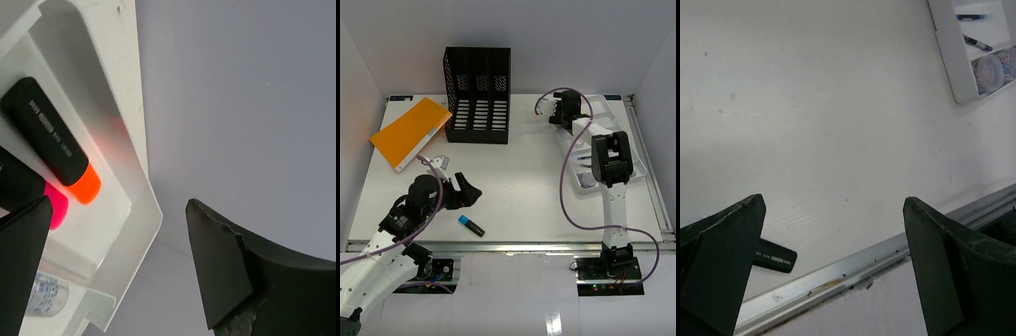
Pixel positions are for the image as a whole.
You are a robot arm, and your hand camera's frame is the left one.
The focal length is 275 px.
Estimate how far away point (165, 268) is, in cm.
45.8
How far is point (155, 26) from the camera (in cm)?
21.4
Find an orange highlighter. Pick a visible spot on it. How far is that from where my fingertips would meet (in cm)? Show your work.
Where the fingertips would meet: pixel (117, 203), depth ≈ 14.9 cm
Orange highlighter: pixel (56, 143), depth ≈ 15.7 cm
Ahead = object depth − fingertip depth = 15.7 − 14.9 = 0.8 cm
Right of the fingertips ≈ -3.5 cm
Down from the fingertips ≈ -3.3 cm
Distance = √(ahead² + right² + down²) = √(0.8² + (-3.5)² + (-3.3)²) = 4.9 cm
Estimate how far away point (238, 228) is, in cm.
10.0
